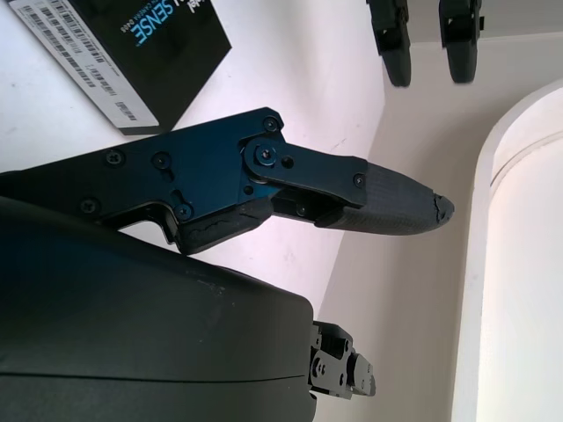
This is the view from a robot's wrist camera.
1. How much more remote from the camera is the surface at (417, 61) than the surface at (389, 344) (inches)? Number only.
20.8
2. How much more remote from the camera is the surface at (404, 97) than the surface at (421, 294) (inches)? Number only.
16.4
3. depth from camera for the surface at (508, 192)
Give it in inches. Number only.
40.3
